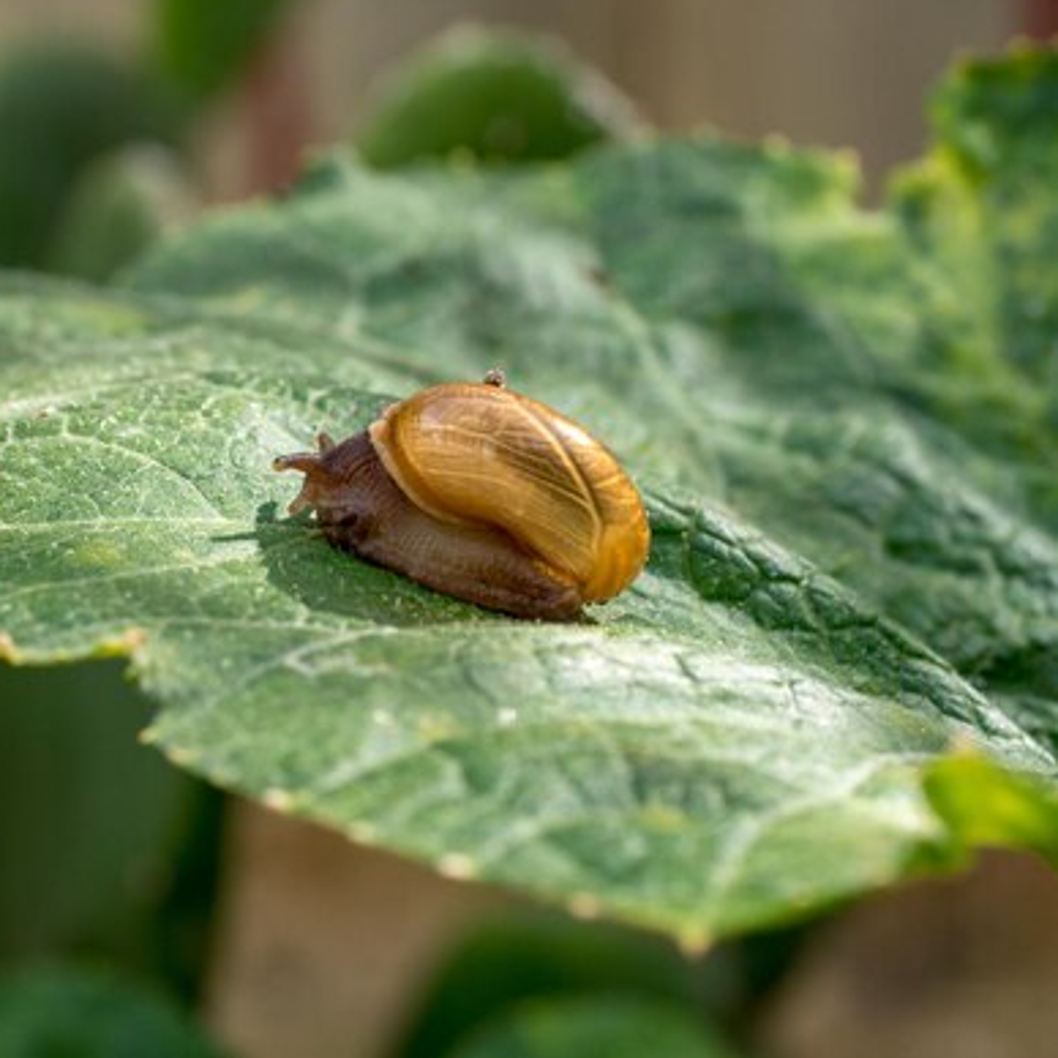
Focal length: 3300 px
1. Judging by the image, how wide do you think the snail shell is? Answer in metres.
0.010 meters
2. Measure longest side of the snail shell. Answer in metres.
0.018 meters
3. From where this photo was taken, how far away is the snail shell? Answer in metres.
0.158 meters
